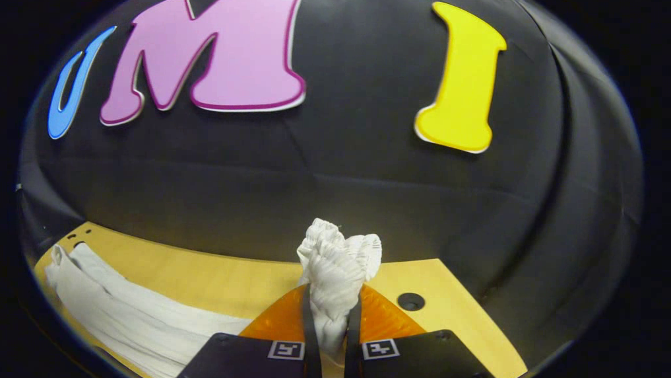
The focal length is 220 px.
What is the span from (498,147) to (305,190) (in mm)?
465

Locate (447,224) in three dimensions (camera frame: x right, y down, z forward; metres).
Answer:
(0.289, 0.101, 0.484)

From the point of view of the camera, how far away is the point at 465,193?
439 mm

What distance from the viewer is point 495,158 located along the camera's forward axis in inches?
15.70

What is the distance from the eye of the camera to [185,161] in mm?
339

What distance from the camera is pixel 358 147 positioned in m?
0.37

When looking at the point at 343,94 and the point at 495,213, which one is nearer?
the point at 343,94

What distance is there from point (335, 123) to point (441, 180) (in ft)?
0.85

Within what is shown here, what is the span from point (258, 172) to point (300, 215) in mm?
131

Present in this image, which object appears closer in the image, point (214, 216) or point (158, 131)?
point (158, 131)

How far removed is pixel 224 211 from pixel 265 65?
33.5 centimetres

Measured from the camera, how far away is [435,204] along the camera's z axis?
0.45m

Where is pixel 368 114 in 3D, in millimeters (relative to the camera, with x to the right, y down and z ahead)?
(57, -143, 337)

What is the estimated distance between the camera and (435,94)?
1.061ft

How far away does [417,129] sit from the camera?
35.7 centimetres

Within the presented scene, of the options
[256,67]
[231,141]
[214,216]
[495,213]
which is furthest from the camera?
[495,213]

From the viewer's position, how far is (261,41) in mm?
248
